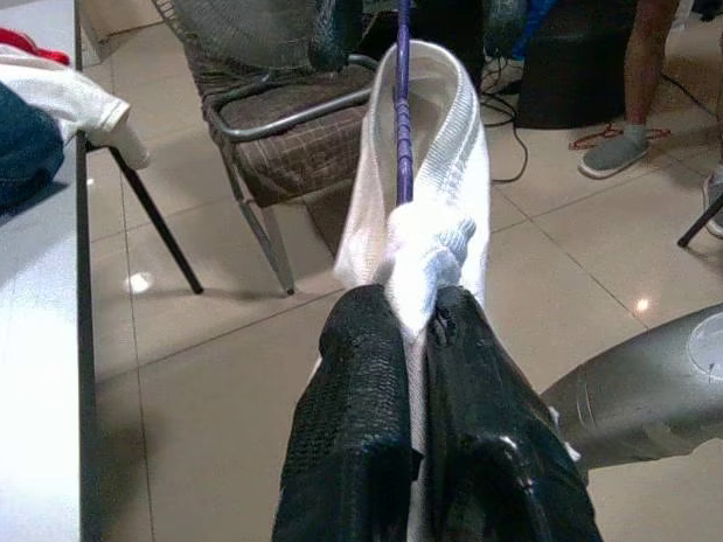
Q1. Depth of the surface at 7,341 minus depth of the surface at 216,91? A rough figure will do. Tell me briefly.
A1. Just about -83 cm.

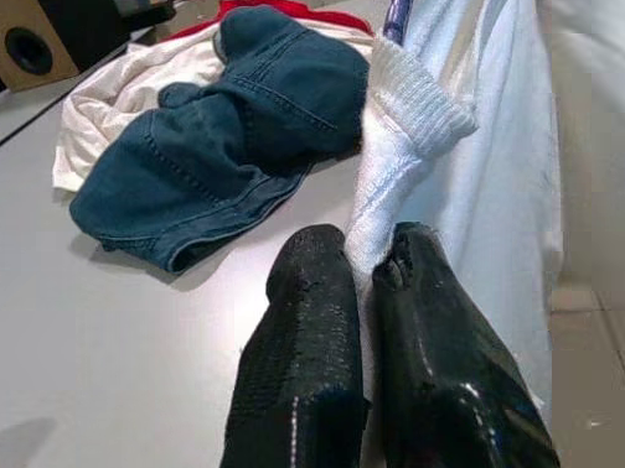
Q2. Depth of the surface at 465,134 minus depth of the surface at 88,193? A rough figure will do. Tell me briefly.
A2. Just about -39 cm.

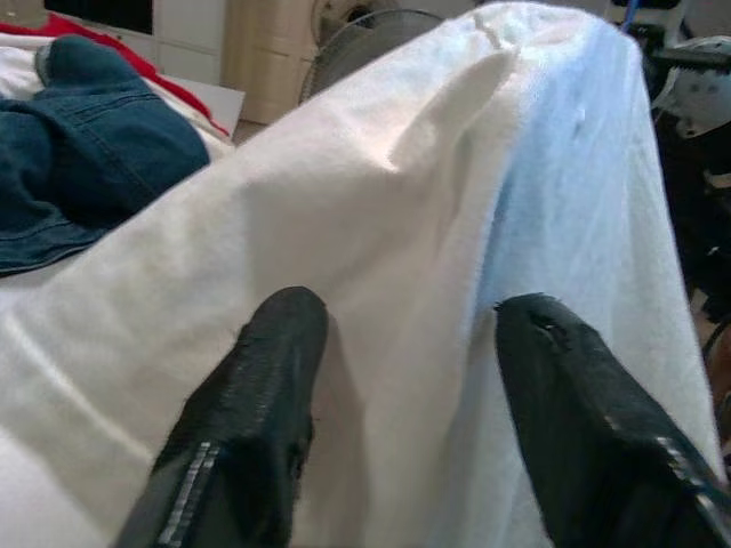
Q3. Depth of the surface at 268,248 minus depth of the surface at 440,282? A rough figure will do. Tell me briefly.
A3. Just about 3 cm.

